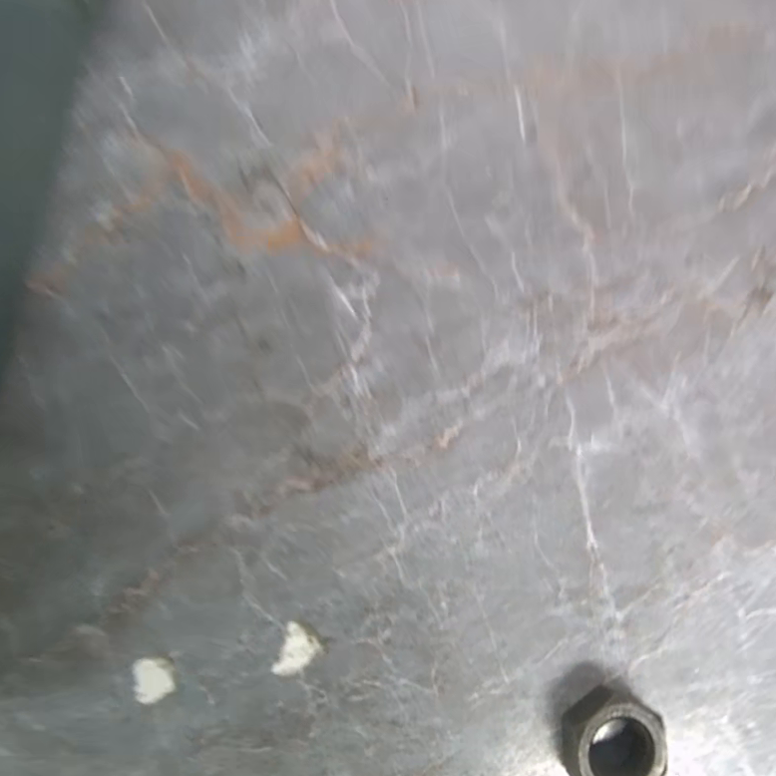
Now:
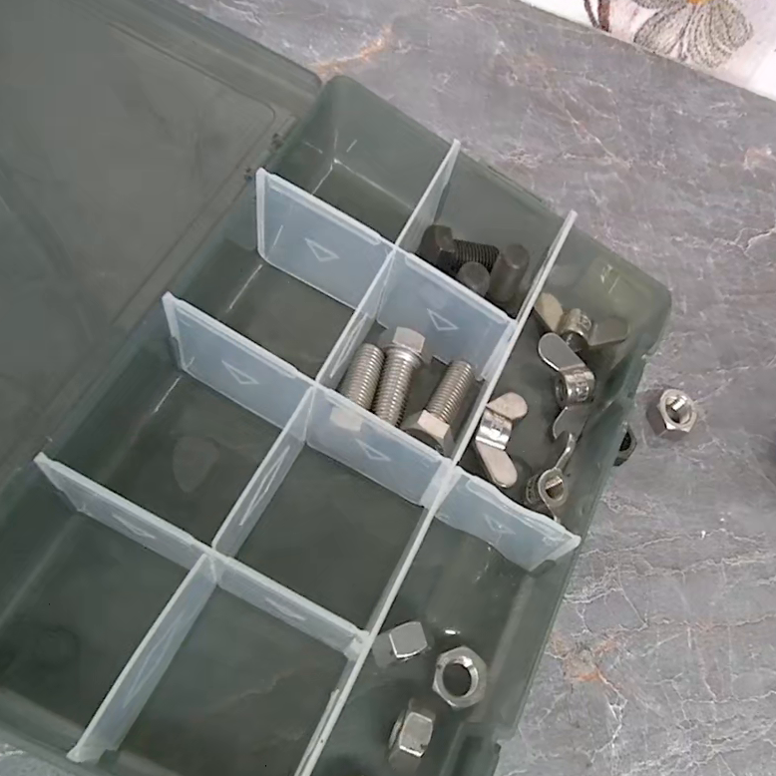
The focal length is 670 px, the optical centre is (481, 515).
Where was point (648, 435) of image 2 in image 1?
out of view
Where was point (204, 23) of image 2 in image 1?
out of view
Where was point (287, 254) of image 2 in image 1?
out of view
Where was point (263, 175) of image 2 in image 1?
out of view
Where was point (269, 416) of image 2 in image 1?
out of view
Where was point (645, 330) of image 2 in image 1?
out of view
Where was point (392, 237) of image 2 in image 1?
out of view
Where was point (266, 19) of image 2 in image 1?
out of view
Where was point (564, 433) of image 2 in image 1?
out of view
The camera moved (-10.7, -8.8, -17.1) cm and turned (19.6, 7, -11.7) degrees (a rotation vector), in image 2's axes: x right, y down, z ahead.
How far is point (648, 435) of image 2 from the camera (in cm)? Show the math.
In image 1: out of view, so can't triangulate
Depth ≈ 37.6 cm
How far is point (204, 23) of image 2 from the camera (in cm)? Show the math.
In image 1: out of view, so can't triangulate
Depth ≈ 34.8 cm
